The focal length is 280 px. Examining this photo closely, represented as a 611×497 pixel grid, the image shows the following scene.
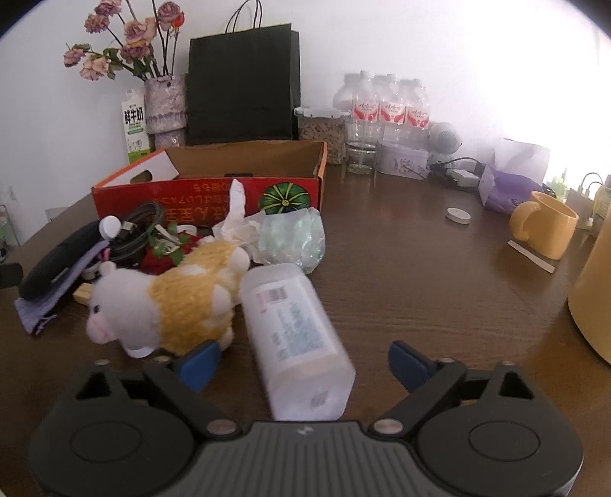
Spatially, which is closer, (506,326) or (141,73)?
(506,326)

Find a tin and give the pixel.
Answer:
(403, 161)

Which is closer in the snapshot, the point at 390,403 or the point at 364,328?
the point at 390,403

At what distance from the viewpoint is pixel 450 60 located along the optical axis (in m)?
0.472

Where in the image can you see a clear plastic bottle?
(296, 337)

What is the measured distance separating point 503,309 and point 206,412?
0.287 meters

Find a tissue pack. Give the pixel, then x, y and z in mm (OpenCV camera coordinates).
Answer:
(508, 187), at (380, -165, 415)

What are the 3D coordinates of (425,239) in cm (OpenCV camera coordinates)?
(15.3, -4.6, 33.9)

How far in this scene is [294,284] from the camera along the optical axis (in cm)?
15.9

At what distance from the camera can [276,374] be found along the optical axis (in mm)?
120

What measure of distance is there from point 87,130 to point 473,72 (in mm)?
1210

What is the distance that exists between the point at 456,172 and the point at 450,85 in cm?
23.9

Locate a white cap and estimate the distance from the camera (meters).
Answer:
(458, 216), 0.385 meters

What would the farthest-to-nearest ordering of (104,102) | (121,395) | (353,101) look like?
(104,102)
(353,101)
(121,395)

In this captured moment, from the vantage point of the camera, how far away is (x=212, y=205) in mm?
311

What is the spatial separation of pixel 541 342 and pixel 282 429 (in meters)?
0.277

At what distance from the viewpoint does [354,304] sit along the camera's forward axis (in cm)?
24.4

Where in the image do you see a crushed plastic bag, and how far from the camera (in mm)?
(294, 237), 240 mm

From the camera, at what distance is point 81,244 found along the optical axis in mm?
254

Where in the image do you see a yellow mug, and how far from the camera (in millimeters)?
(546, 226), 304 millimeters

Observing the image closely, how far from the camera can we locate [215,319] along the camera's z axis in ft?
0.554

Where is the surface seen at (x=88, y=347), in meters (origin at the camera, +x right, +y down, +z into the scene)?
(-0.191, 0.063, 0.189)

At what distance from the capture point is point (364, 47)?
50.1 cm
